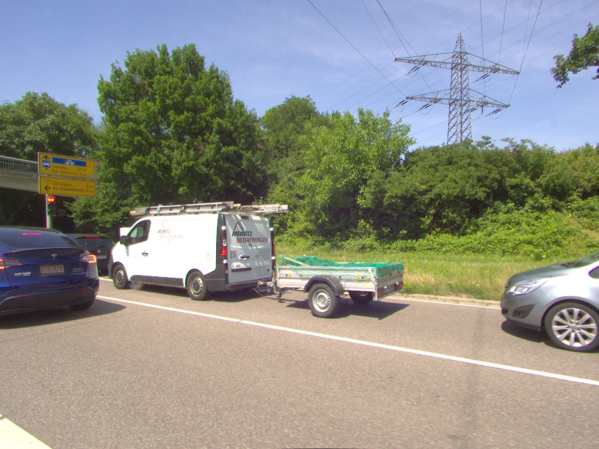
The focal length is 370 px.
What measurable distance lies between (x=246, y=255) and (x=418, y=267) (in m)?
5.19

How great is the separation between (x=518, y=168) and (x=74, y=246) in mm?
18516

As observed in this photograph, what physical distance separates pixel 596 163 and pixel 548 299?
59.5 feet

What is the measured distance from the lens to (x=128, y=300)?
8353 millimetres

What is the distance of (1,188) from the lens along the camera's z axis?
35.9m

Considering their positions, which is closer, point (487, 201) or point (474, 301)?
point (474, 301)

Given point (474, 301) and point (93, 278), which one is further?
point (474, 301)

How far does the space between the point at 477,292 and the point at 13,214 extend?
43.1m

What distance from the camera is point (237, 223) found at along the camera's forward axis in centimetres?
838

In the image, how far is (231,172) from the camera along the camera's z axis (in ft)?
82.4

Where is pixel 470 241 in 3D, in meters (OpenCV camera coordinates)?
(7.87, 0.74, 16.49)

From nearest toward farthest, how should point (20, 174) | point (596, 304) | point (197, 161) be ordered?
point (596, 304) → point (197, 161) → point (20, 174)

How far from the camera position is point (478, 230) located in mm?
17519

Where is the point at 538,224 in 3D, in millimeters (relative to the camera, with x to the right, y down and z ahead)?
(10952, 3, 16195)

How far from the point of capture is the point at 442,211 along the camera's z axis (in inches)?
699

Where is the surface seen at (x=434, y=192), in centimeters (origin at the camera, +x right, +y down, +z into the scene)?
(648, -145, 1731)

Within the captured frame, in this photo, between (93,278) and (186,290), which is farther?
(186,290)

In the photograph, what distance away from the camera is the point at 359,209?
20.8 m

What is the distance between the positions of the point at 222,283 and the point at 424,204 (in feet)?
42.2

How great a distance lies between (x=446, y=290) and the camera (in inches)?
337

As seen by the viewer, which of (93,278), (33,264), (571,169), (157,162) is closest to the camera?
(33,264)

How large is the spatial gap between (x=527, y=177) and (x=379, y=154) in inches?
288

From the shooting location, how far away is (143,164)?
2518 centimetres
